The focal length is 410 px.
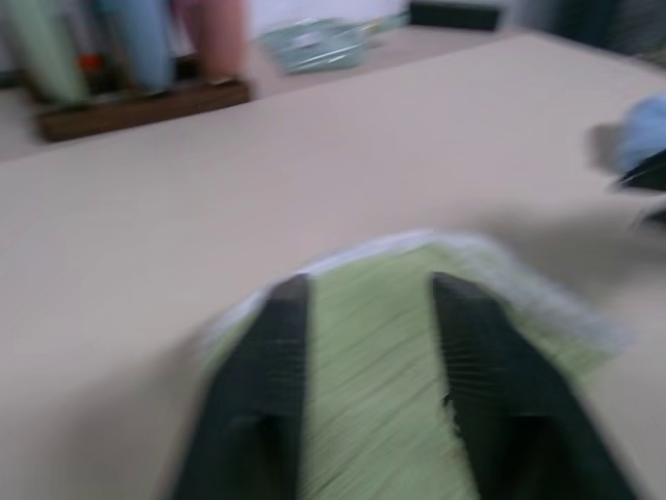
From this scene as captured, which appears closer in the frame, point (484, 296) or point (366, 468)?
point (484, 296)

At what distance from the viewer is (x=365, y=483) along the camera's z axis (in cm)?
16.1

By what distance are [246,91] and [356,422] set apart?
36.7 cm

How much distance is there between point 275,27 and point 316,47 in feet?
0.39

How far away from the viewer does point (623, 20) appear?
2.990 feet

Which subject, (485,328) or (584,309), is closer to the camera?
(485,328)

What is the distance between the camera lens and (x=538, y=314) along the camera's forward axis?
236mm

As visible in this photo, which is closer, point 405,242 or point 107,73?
point 405,242

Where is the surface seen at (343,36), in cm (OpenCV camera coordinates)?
(1.6, -28.9, 55.0)

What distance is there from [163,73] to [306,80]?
0.562ft

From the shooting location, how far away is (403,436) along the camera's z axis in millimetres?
176

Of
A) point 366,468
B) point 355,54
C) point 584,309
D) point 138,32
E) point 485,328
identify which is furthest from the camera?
point 355,54

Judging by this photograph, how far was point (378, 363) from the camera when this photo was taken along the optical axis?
0.20 metres

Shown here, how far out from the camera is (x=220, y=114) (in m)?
0.41

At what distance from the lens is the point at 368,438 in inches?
6.87

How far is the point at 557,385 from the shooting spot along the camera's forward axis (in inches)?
2.68

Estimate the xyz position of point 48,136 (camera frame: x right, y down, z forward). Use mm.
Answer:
(-252, -102, 361)

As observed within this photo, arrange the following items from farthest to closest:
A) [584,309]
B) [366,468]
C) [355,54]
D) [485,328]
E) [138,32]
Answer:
[355,54] → [138,32] → [584,309] → [366,468] → [485,328]

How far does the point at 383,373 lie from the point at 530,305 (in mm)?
104

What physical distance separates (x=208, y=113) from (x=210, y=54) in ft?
0.18

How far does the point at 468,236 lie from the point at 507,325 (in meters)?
0.21

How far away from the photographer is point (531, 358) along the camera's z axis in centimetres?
7.0

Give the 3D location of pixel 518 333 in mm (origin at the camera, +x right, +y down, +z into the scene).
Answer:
(34, 15, 75)
